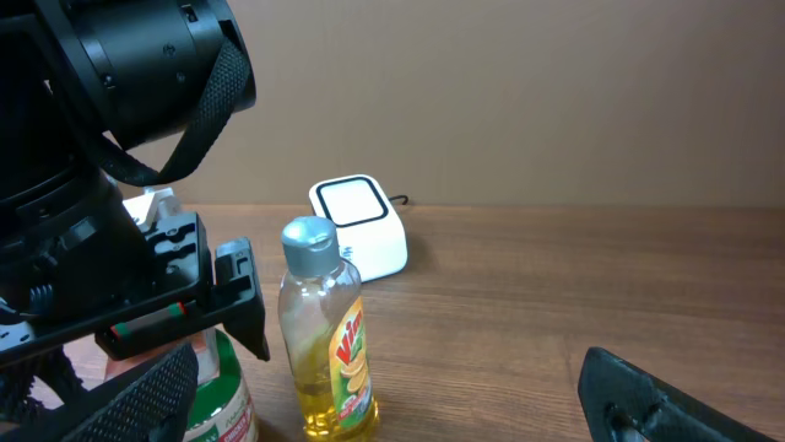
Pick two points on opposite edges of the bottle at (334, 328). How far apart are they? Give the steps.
Real size ≈ 4.9 cm
Edges: (283, 335), (365, 324)
Apparent size = √((365 - 283)² + (335 - 324)²) = 83 px
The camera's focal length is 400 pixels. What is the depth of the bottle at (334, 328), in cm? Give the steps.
Depth = focal length × real size / apparent size = 400 × 4.9 / 83 = 23.6 cm
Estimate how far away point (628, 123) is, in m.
0.525
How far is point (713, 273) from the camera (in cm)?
42.3
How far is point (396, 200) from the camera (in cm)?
63.7
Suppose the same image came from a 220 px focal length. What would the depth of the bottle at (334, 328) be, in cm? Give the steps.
Depth = focal length × real size / apparent size = 220 × 4.9 / 83 = 13.0 cm
